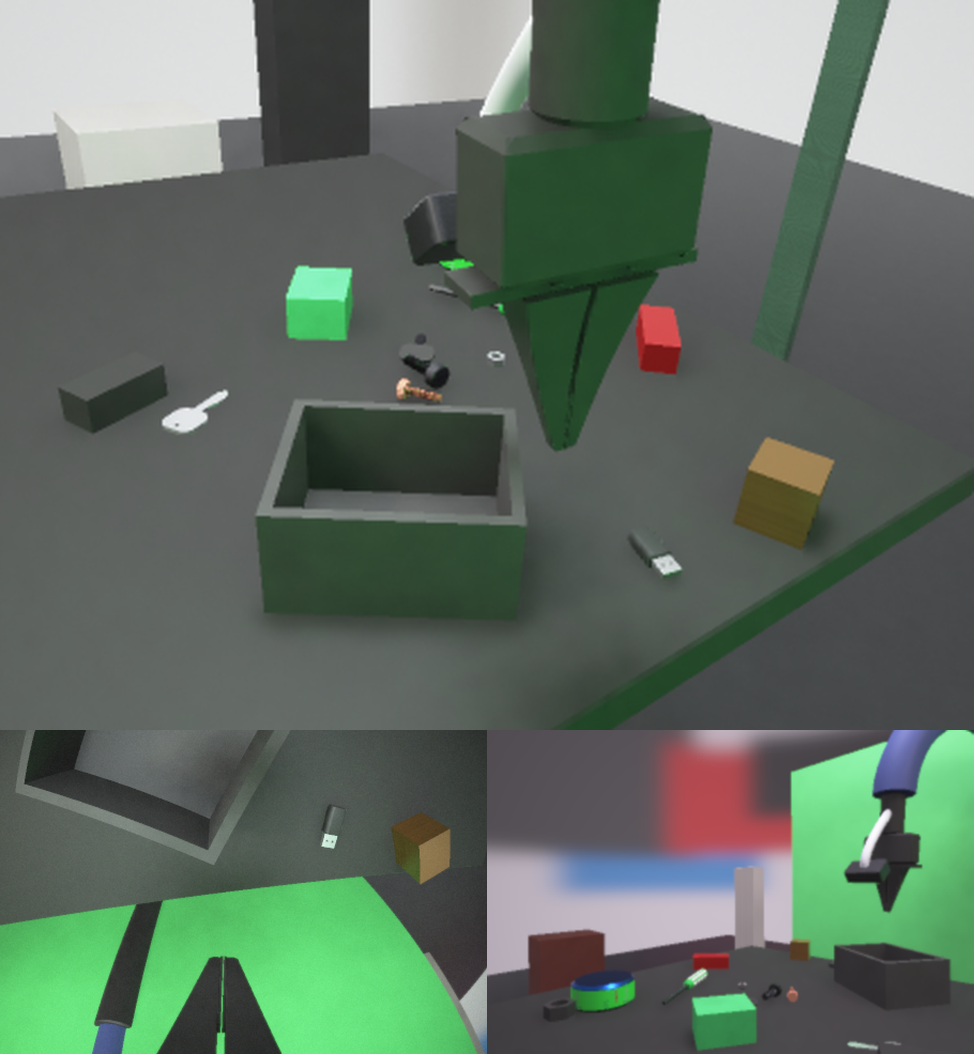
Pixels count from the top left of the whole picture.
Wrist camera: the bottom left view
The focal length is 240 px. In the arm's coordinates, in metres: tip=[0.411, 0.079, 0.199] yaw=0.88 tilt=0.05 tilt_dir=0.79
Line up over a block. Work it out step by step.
Block: pixel (421, 847)
Spot straight below the gripper: (218, 844)
Offset right in the picture ≈ 0.161 m
Offset up in the picture ≈ 0.028 m
Picture right, in the arm's axes = (cos(yaw), sin(yaw)) = (cos(0.88), sin(0.88)) = (0.637, 0.771)
Picture up, in the arm's axes = (-sin(yaw), cos(yaw)) = (-0.771, 0.637)
Move = offset right × picture right + offset up × picture up = 0.161 × (0.637, 0.771) + 0.028 × (-0.771, 0.637) = (0.081, 0.142) m
New position = tip + move = (0.411, 0.079) + (0.081, 0.142) = (0.492, 0.221) m
Length of the move = √(0.081² + 0.142²) = 0.163 m
Lined up before moving (within 0.02 m)? 0.163 ≥ 0.02, so no
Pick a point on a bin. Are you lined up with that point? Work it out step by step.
Bin: pixel (158, 740)
Spot straight below the gripper: (218, 844)
Offset right in the picture ≈ -0.043 m
Offset up in the picture ≈ 0.083 m
Picture right, in the arm's axes = (cos(yaw), sin(yaw)) = (cos(0.88), sin(0.88)) = (0.637, 0.771)
Picture up, in the arm's axes = (-sin(yaw), cos(yaw)) = (-0.771, 0.637)
Move = offset right × picture right + offset up × picture up = -0.043 × (0.637, 0.771) + 0.083 × (-0.771, 0.637) = (-0.091, 0.020) m
New position = tip + move = (0.411, 0.079) + (-0.091, 0.020) = (0.320, 0.099) m
Length of the move = √((-0.091)² + 0.020²) = 0.093 m
Lined up (within 0.02 m)? 0.093 ≥ 0.02, so no
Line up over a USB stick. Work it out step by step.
USB stick: pixel (332, 826)
Spot straight below the gripper: (218, 844)
Offset right in the picture ≈ 0.088 m
Offset up in the picture ≈ 0.024 m
Picture right, in the arm's axes = (cos(yaw), sin(yaw)) = (cos(0.88), sin(0.88)) = (0.637, 0.771)
Picture up, in the arm's axes = (-sin(yaw), cos(yaw)) = (-0.771, 0.637)
Move = offset right × picture right + offset up × picture up = 0.088 × (0.637, 0.771) + 0.024 × (-0.771, 0.637) = (0.038, 0.083) m
New position = tip + move = (0.411, 0.079) + (0.038, 0.083) = (0.449, 0.162) m
Length of the move = √(0.038² + 0.083²) = 0.091 m
Lined up before moving (within 0.02 m)? 0.091 ≥ 0.02, so no
